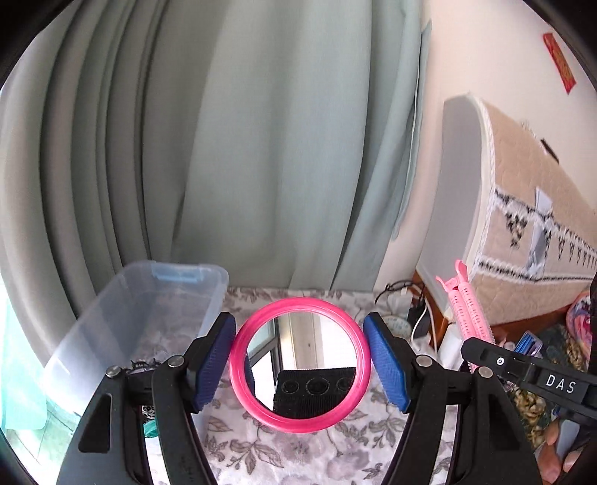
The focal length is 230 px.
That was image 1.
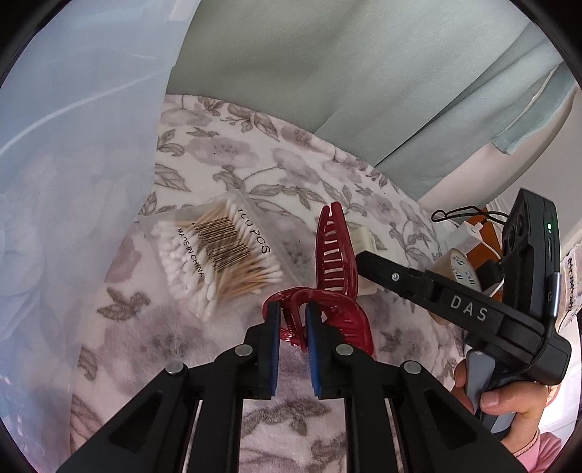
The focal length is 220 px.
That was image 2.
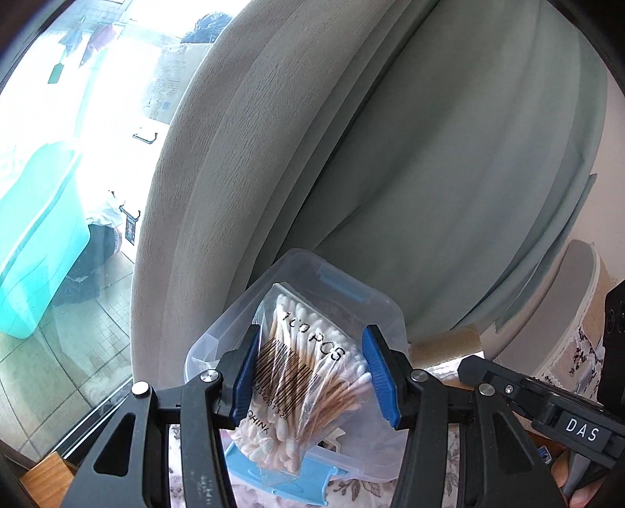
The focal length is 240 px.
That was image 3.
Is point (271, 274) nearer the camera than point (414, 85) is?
Yes
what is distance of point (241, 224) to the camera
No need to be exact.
About 0.16 m
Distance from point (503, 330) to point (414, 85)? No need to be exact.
About 0.66 m
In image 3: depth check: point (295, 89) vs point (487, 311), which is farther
Point (487, 311)
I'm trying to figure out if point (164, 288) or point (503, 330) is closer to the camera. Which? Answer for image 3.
Point (164, 288)
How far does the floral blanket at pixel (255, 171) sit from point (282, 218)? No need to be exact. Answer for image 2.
About 0.06 m
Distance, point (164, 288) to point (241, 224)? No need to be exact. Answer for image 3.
About 0.08 m
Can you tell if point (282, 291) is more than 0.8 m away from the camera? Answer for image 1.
No
